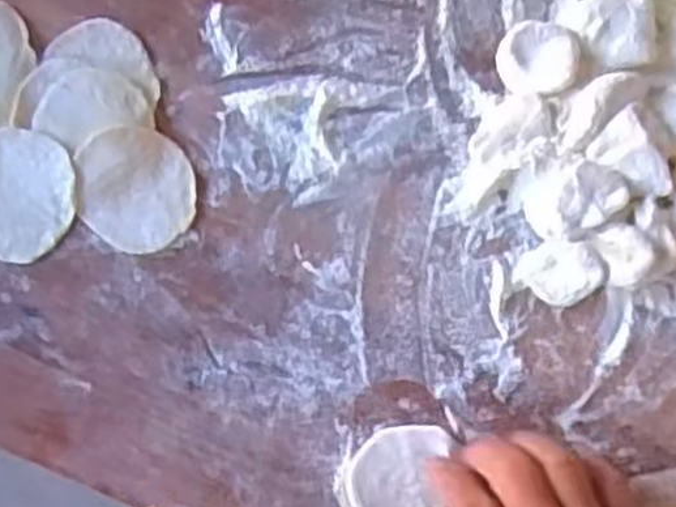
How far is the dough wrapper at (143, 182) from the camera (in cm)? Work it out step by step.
Opposite edges: (135, 125), (135, 255)
Actual size ≈ 6.7 cm
Size in the image = 255 − 125 = 130 px
Focal length ≈ 960 px
Depth = focal length × actual size ÷ size in the image = 960 × 6.7 ÷ 130 = 49.5 cm
